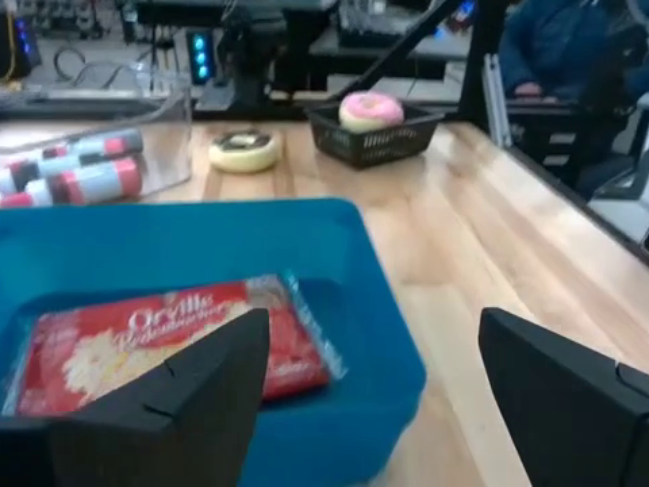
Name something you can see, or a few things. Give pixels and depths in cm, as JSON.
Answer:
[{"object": "red popcorn bag", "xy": [158, 344], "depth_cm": 26.3}, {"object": "pink donut", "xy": [372, 110], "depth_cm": 55.1}, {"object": "black basket", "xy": [373, 140], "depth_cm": 52.8}]

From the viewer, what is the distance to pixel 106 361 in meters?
0.249

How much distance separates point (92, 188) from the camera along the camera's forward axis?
42.9 centimetres

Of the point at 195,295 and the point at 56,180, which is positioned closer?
the point at 195,295

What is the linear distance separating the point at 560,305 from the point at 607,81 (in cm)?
58.2

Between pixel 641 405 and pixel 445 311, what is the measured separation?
0.271 meters

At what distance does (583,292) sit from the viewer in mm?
345

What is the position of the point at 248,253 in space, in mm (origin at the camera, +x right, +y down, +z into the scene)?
(-57, 8, 331)

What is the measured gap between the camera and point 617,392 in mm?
62

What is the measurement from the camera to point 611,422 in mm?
61

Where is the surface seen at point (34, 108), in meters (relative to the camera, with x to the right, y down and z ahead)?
(-0.431, -0.200, 0.660)

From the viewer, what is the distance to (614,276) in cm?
36.6

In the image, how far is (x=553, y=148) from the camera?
0.753 metres

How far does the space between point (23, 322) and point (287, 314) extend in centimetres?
18.1

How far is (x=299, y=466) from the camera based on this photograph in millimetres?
196

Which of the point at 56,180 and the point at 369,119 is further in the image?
the point at 369,119

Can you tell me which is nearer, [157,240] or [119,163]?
[157,240]

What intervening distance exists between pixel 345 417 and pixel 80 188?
0.369 meters
